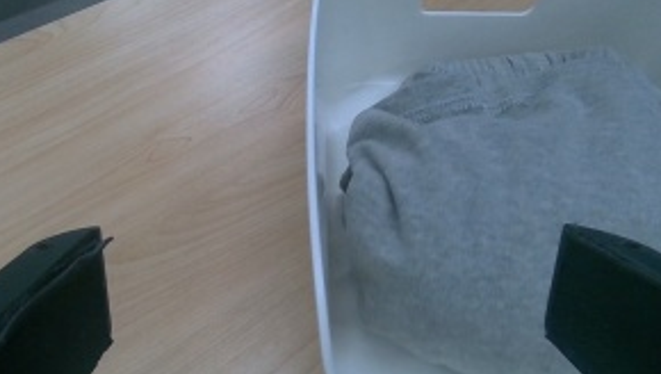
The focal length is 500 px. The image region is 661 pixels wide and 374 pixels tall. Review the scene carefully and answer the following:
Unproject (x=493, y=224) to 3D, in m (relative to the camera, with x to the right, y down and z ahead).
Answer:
(0.065, 0.016, 0.208)

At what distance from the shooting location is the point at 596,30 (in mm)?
333

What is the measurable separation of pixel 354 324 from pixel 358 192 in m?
0.07

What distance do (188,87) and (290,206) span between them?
0.13 meters

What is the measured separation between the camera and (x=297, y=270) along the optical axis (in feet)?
0.84

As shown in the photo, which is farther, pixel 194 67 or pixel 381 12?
pixel 194 67

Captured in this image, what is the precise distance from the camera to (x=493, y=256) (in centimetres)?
20.2

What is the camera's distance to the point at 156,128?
1.038ft

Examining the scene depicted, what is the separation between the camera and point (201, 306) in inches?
9.42

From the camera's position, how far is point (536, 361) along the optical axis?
20.0 centimetres

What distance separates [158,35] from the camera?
384 millimetres

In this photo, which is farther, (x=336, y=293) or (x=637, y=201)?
(x=336, y=293)

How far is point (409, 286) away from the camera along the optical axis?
0.20 m

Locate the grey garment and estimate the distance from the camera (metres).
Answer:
(520, 194), 0.216 metres

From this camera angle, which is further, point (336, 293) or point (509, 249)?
point (336, 293)

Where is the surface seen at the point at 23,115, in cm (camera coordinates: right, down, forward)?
(-20.8, -4.9, 31.7)

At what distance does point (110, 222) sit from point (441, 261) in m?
0.18

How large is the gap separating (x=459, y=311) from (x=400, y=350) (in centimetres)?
4.8
